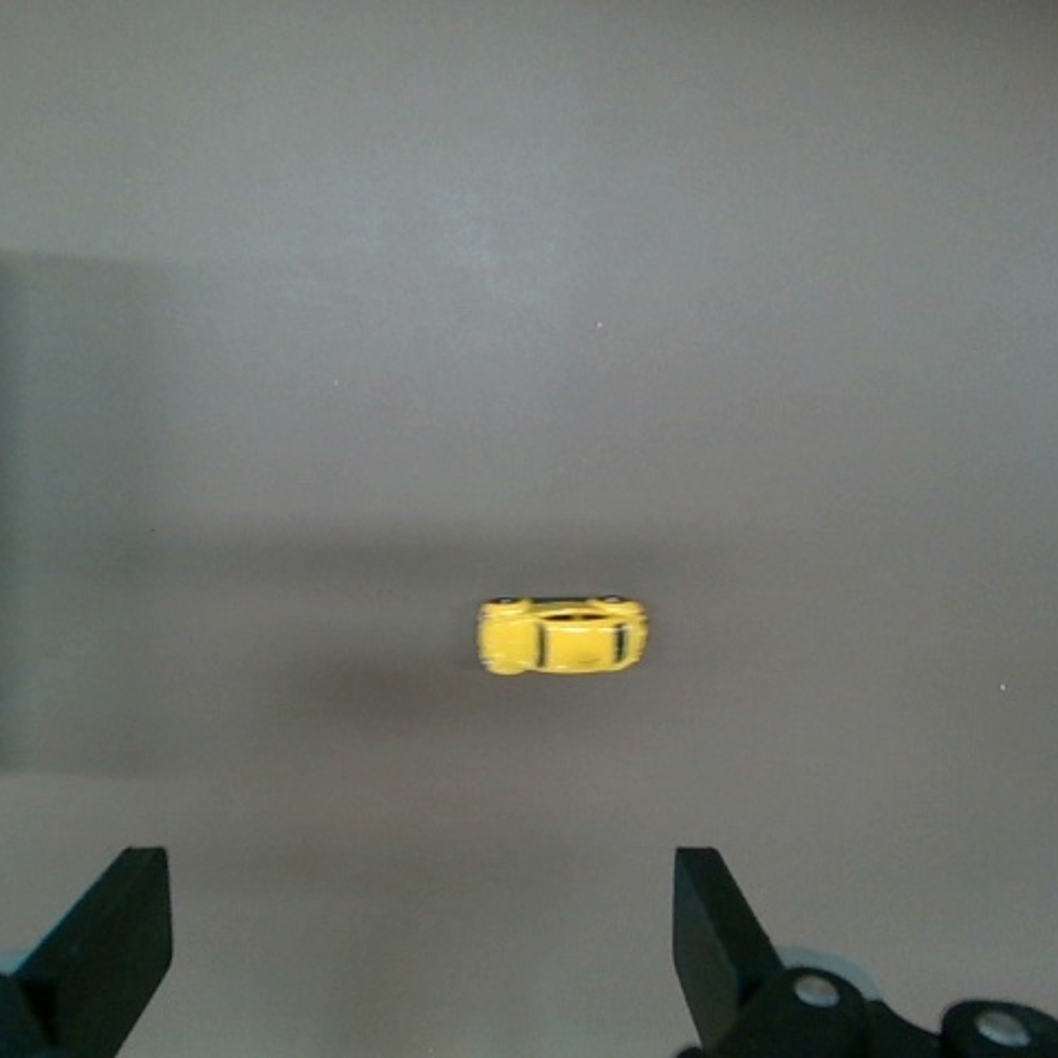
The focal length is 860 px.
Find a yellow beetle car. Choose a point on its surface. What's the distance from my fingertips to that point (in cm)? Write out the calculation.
Where the fingertips would meet: pixel (424, 861), depth ≈ 16.4 cm
Yellow beetle car: pixel (567, 638), depth ≈ 51.1 cm
Ahead = object depth - fingertip depth = 51.1 - 16.4 = 34.7 cm
Right of the fingertips ≈ 6.3 cm
Down from the fingertips ≈ -0.3 cm
Total distance = sqrt(ahead^2 + right^2 + down^2) = sqrt(34.7^2 + 6.3^2 + (-0.3)^2) = 35.3 cm
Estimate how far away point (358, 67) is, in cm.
49.2
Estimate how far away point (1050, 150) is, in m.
0.517
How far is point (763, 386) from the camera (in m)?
0.538
